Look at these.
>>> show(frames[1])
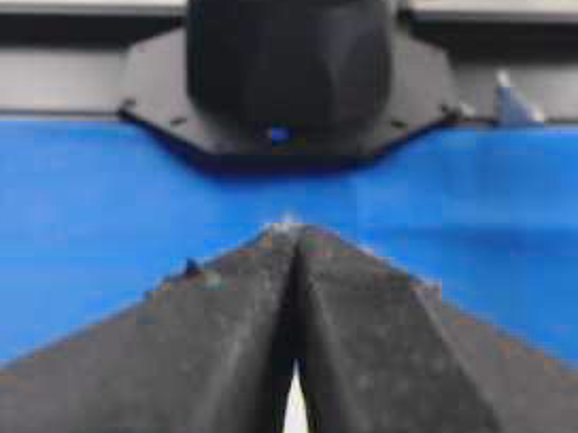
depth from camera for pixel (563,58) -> roughly 897 millimeters
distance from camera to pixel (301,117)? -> roughly 752 millimeters
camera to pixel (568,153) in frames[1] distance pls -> roughly 766 millimeters
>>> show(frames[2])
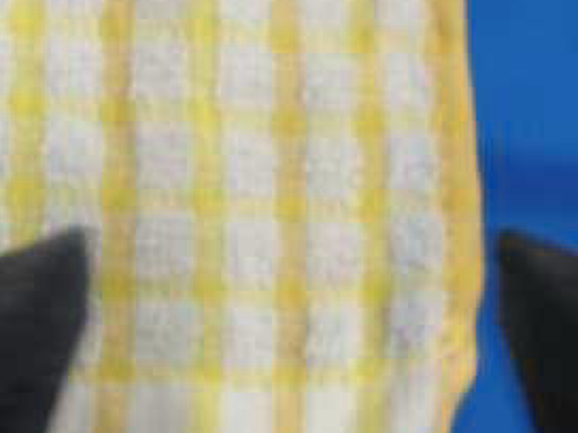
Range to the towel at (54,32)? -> roughly 186 millimeters
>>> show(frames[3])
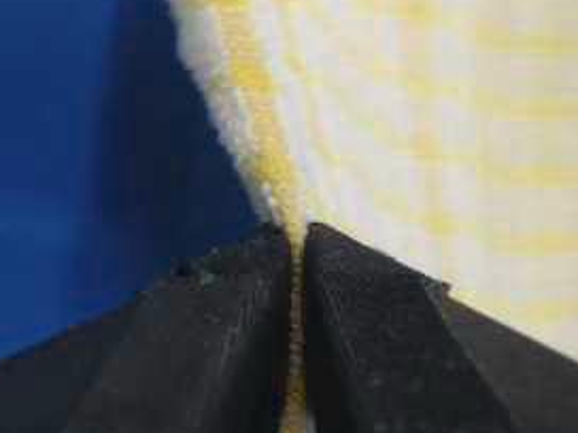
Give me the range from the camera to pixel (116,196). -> roughly 259 millimeters
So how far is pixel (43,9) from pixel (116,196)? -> roughly 39 millimeters
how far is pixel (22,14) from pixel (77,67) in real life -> roughly 15 millimeters
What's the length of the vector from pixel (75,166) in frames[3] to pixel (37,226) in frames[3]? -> roughly 13 millimeters
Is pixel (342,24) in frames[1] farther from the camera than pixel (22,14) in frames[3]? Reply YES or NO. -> YES
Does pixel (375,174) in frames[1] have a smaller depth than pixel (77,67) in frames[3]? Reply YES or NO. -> NO
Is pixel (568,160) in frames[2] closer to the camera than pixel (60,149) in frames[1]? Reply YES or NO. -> YES
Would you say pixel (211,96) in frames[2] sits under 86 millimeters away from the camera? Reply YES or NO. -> NO
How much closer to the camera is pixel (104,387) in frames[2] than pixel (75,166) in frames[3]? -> 82 millimeters
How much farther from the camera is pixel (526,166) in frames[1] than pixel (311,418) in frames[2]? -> 571 millimeters
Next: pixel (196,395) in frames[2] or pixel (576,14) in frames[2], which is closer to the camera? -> pixel (196,395) in frames[2]
